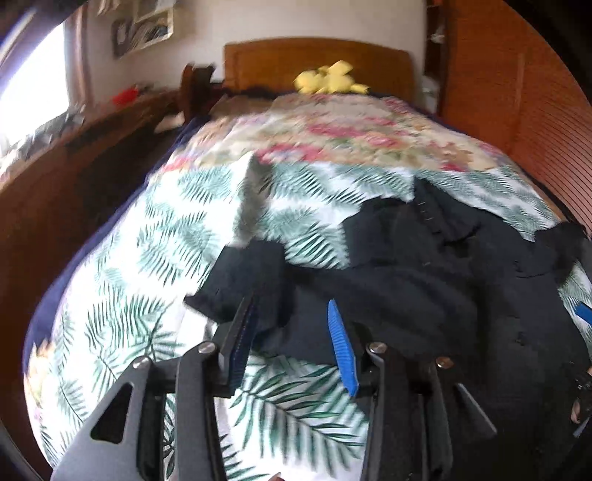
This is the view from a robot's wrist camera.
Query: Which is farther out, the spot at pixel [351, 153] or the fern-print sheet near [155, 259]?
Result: spot at pixel [351, 153]
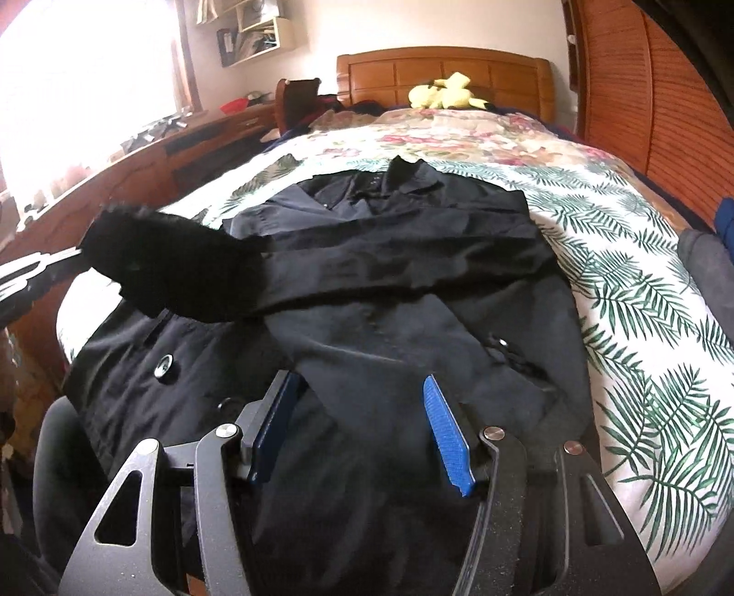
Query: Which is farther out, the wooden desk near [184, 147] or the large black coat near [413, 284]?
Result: wooden desk
